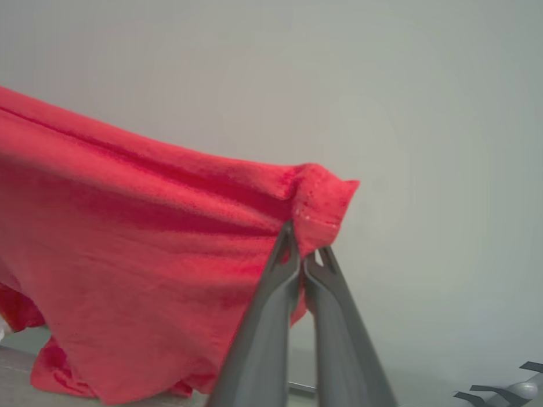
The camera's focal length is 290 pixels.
- Pick the nearer of point (292, 19) and point (95, 61).
= point (292, 19)
- Guess how far point (241, 141) is from the lens. Give it in centimeters. Leave out the unit.
= 25.4
- How far apart, point to point, are point (95, 61) and point (292, 19)? Give it in centimeters. Leave out the unit.
= 16.2
- Find the depth of point (438, 295). Give it in centimeters. Leave out the unit.
= 32.1
- Estimate depth: point (361, 116). Give it in centimeters. Leave out the unit.
= 22.5
